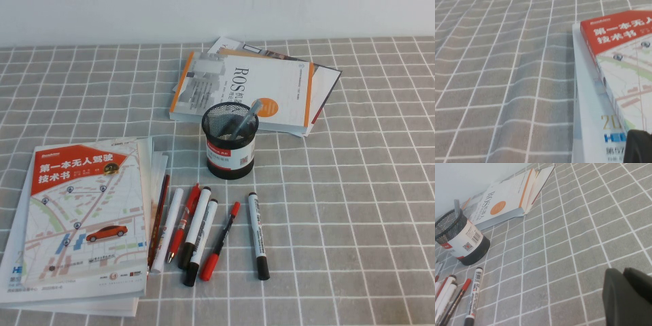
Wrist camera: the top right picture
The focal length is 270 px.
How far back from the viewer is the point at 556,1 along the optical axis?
0.58m

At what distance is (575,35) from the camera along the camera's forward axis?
42.7 centimetres

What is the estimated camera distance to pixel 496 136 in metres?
0.31

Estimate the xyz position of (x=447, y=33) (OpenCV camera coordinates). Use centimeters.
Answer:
(-19.3, -9.6, 55.1)

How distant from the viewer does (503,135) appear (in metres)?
0.30

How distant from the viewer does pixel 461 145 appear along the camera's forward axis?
30.9 centimetres

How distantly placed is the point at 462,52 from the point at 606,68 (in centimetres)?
27.4

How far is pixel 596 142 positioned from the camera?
0.26 meters

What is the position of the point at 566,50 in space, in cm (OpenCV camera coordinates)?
(3.5, -4.7, 42.0)

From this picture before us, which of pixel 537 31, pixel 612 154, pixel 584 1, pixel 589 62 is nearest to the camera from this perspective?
pixel 612 154

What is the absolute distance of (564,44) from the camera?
1.424 ft

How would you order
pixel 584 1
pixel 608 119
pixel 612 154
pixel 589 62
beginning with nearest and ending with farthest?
pixel 612 154, pixel 608 119, pixel 589 62, pixel 584 1

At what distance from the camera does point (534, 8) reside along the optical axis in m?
0.57

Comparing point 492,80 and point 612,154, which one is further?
point 492,80

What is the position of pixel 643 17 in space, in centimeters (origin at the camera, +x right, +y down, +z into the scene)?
(13.9, -8.8, 38.3)

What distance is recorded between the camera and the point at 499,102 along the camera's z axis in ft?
1.17

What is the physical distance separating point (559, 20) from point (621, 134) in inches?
11.75

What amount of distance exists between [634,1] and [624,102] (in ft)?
0.98

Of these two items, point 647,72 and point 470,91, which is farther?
point 470,91

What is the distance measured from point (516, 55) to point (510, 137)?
0.597ft

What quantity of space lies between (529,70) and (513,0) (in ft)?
0.96

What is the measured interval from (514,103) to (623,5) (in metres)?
0.30

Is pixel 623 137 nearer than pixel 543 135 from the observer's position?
Yes
